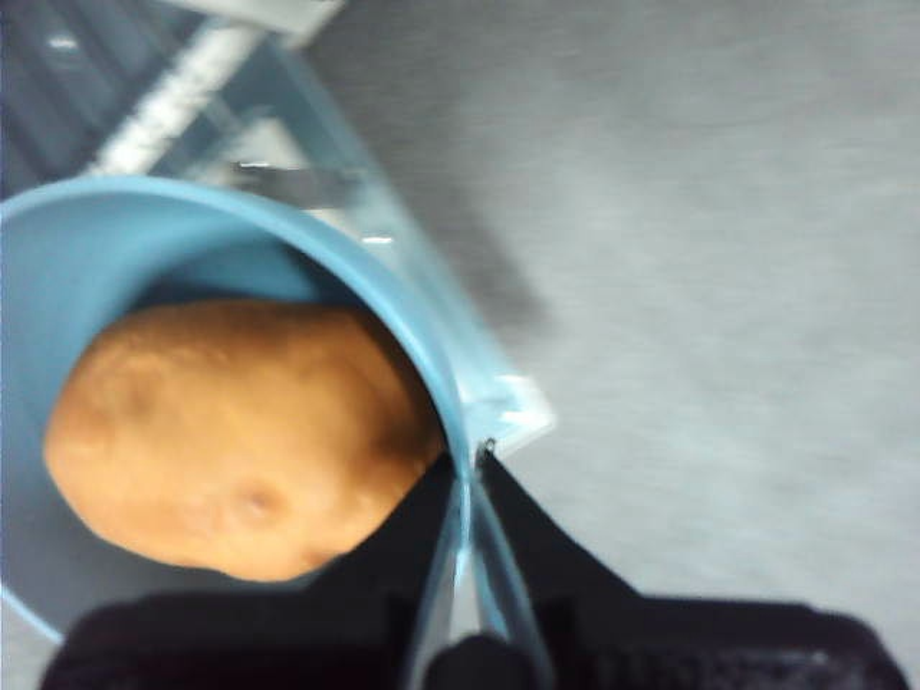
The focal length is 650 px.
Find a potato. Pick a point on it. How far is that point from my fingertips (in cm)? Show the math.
Where the fingertips would meet: at (470, 467), depth ~ 13.4 cm
Potato: at (237, 433), depth ~ 12.3 cm
Ahead = object depth - fingertip depth = 12.3 - 13.4 = -1.1 cm
Right of the fingertips ~ -4.4 cm
Down from the fingertips ~ -0.9 cm
Total distance = sqrt(ahead**2 + right**2 + down**2) = sqrt((-1.1)**2 + (-4.4)**2 + (-0.9)**2) = 4.6 cm
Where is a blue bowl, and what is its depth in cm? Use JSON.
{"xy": [217, 232], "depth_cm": 13.9}
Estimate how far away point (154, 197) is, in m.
0.13
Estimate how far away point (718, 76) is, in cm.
22.1
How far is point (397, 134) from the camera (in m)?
0.26
